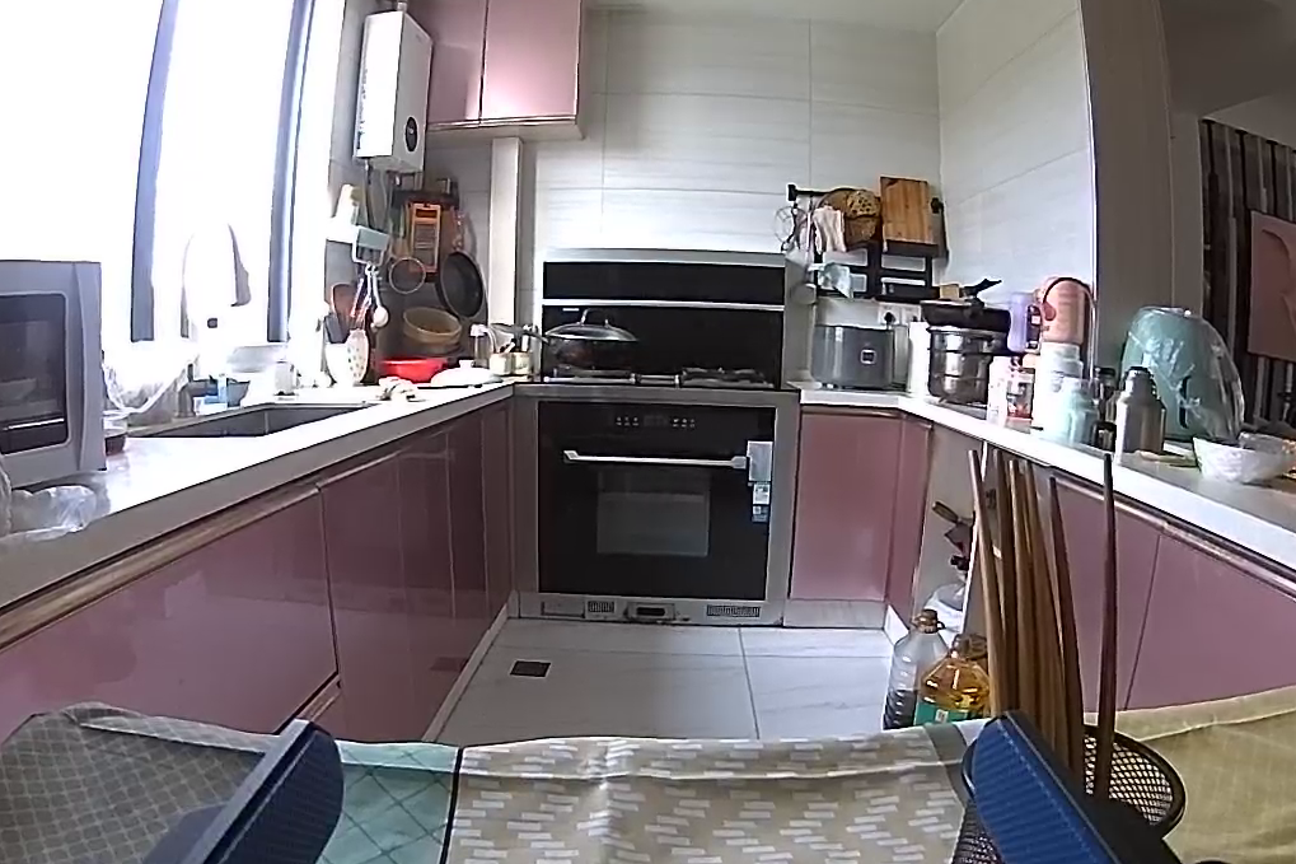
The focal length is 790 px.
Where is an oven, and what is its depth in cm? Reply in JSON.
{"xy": [665, 505], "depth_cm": 246.7}
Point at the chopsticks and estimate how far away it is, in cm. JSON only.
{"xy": [1028, 594], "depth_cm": 28.9}
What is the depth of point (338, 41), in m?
1.985
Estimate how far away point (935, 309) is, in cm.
210.2
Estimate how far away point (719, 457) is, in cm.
241.9
